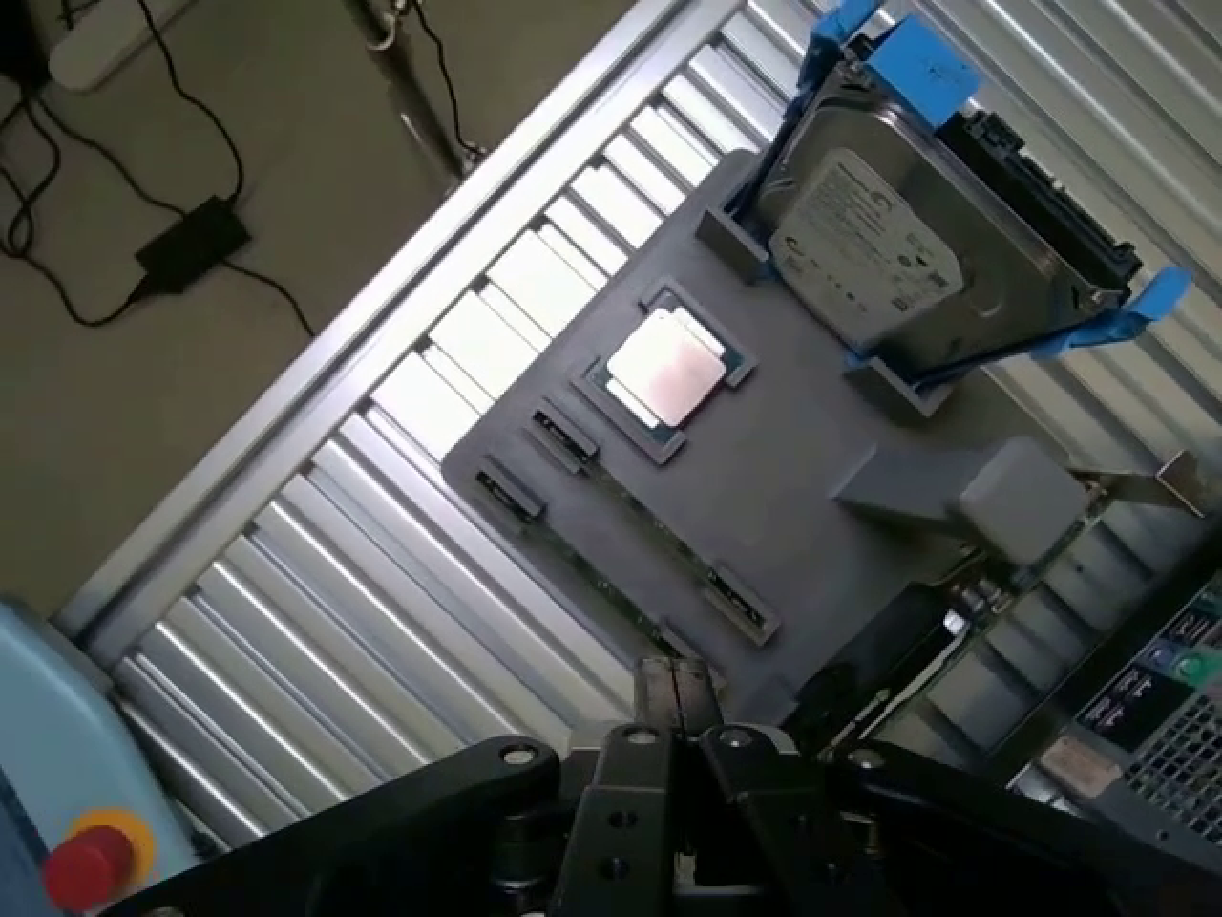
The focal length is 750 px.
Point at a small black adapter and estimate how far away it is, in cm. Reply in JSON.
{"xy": [210, 234], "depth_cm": 117.6}
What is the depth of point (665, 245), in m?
0.345
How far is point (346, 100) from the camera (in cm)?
118.6
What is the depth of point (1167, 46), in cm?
35.3
